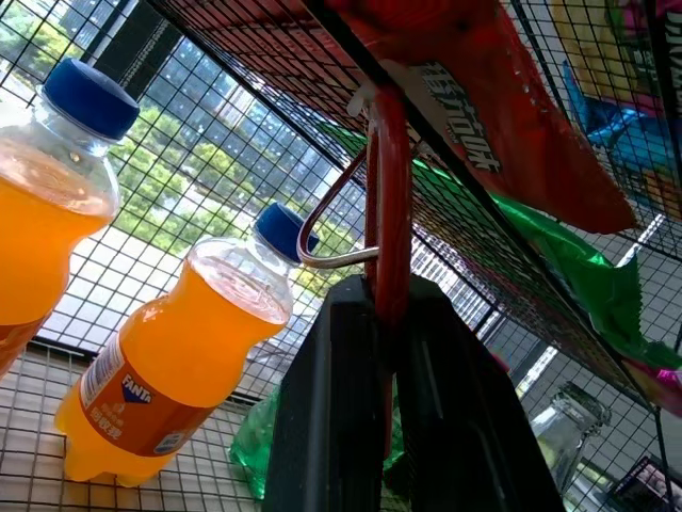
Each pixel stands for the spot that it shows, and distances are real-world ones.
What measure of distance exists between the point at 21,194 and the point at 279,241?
0.103m

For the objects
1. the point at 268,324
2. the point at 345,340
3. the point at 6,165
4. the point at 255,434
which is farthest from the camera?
the point at 255,434

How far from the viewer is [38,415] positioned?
0.246 metres

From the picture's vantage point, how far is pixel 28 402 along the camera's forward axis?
0.819 feet

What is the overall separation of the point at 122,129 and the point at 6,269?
7.0 cm

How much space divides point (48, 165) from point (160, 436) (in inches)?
5.61

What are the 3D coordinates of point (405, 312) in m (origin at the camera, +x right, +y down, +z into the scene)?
(0.011, 0.010, 0.077)

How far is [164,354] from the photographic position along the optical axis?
20.8 cm

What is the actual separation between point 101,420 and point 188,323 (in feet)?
0.232

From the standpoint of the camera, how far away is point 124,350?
21.6 cm

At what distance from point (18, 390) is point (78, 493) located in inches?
3.04

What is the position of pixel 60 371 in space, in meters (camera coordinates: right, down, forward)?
(-0.193, 0.078, 0.285)

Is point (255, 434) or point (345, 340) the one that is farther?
point (255, 434)

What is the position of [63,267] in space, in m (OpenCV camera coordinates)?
(-0.120, 0.004, 0.179)

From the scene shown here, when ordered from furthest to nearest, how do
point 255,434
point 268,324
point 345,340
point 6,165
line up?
point 255,434
point 268,324
point 6,165
point 345,340

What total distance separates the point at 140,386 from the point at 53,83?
140 mm

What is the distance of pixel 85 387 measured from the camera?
22.6 centimetres

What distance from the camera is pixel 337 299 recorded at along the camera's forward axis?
0.255ft

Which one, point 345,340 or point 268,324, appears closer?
point 345,340

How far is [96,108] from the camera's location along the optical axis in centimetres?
15.5

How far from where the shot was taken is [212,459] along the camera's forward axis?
1.034ft

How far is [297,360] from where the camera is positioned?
73mm
